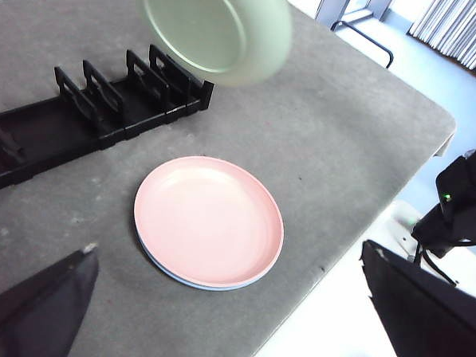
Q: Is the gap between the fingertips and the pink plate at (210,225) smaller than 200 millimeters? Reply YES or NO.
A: NO
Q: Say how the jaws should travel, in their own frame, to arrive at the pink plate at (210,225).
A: left by 30 millimeters, down by 178 millimeters and forward by 329 millimeters
